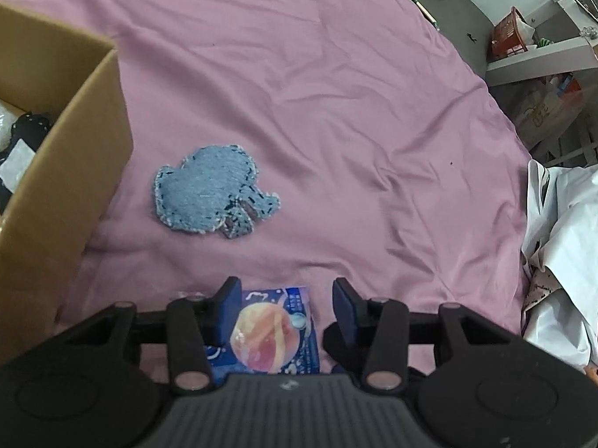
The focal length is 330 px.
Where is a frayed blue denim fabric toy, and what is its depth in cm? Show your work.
Location: (212, 192)
Edge pixels: (162, 221), (257, 175)
Size in the image = sqrt((257 - 162)^2 + (221 - 175)^2) = 106 px
True size: about 5.8 cm
Distance = focal length * true size / size in the image = 330 * 5.8 / 106 = 18.1 cm
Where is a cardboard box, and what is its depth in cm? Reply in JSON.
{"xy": [48, 67], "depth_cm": 10.6}
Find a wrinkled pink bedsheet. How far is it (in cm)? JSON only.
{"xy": [256, 35], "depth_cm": 24.2}
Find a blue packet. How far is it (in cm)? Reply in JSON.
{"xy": [273, 337], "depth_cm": 15.8}
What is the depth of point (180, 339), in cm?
7.5
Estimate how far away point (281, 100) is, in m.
0.235
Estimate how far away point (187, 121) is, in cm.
19.9
